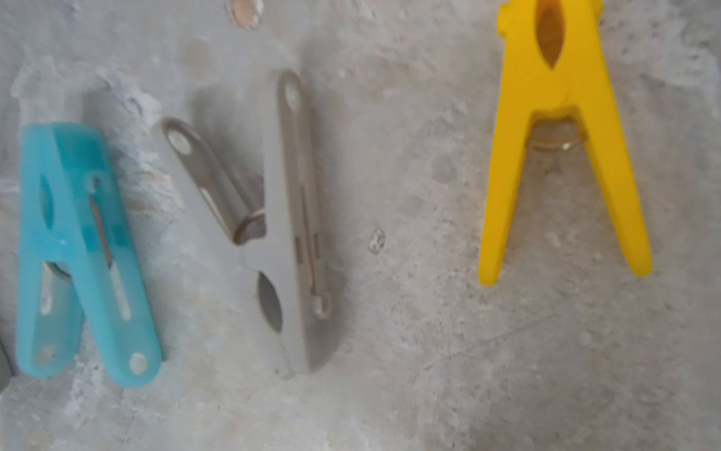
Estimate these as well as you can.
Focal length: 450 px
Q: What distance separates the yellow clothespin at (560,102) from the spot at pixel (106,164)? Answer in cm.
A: About 10.3 centimeters apart.
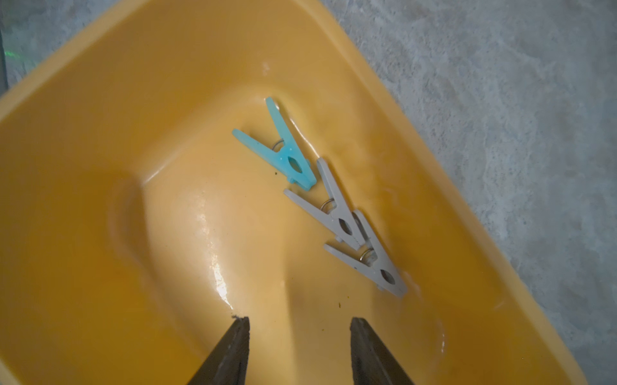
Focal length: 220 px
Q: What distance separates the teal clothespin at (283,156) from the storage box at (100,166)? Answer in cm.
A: About 9.6 centimeters apart.
